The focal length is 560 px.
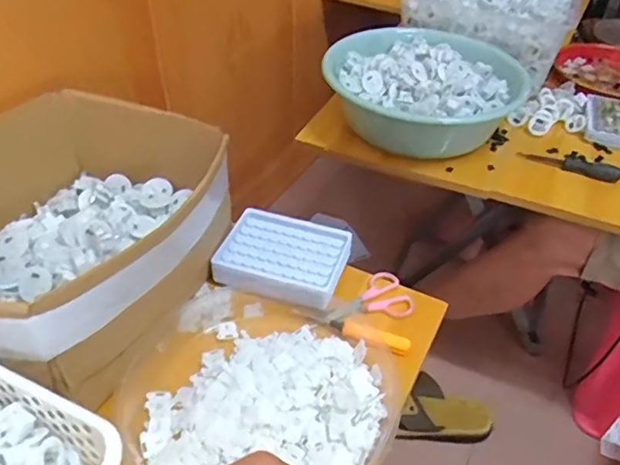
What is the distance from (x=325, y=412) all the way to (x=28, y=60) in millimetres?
588

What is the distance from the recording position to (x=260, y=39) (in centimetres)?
115.8

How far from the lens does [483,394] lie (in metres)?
1.049

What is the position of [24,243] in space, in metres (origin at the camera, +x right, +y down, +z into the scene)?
(-0.280, 0.011, 0.573)

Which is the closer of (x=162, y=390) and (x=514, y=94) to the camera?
(x=162, y=390)

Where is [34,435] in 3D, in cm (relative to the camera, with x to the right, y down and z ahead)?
(-19.0, 14.0, 40.3)

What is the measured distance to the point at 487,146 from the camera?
0.835 m

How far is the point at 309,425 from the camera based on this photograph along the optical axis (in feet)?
1.593

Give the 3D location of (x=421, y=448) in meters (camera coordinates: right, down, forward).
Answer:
(0.209, 0.402, 1.031)

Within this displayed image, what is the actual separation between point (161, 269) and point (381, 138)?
412mm

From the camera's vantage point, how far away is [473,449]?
3.329 feet

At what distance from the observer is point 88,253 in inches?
21.12

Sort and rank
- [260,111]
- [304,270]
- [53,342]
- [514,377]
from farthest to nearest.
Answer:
[260,111] → [514,377] → [304,270] → [53,342]

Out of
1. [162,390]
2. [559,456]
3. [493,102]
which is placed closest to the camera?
[162,390]

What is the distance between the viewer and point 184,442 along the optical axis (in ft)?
1.548

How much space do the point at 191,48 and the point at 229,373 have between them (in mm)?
725

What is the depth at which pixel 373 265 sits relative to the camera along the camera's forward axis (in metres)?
1.410

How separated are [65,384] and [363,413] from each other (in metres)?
0.241

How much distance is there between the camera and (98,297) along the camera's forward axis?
0.434 m

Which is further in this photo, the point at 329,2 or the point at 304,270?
the point at 329,2

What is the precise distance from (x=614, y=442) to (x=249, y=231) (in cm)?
86.1

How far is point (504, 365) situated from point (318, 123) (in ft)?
2.175

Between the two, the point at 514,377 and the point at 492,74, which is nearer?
the point at 492,74
